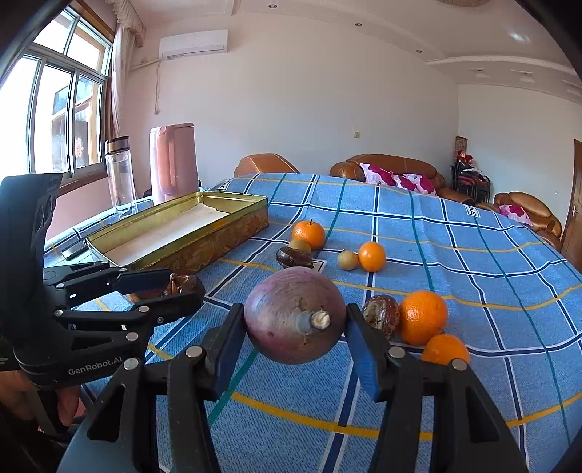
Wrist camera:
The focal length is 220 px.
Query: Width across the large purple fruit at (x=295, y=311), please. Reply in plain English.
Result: 0.048 m wide.
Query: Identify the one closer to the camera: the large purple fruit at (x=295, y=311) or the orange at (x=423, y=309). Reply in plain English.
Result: The large purple fruit, I think.
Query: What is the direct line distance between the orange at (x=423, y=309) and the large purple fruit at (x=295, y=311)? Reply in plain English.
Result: About 0.114 m, straight-line.
